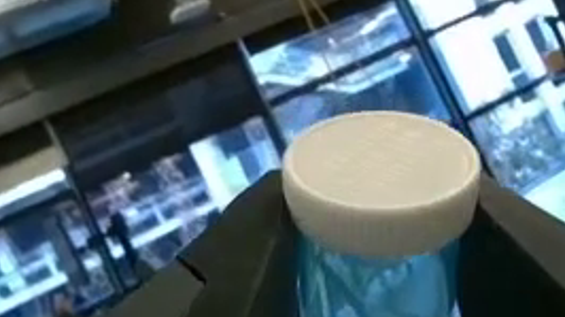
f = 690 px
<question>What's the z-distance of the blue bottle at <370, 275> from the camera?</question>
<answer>9 cm</answer>
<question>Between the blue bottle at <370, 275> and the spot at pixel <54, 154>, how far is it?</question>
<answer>450 cm</answer>
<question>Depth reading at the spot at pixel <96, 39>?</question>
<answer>450 cm</answer>
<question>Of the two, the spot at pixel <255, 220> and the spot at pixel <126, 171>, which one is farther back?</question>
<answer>The spot at pixel <126, 171></answer>
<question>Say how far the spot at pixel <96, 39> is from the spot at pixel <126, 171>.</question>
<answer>89 cm</answer>
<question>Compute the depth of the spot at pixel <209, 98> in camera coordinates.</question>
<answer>456 cm</answer>
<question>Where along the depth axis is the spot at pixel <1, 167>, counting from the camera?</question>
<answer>430 cm</answer>
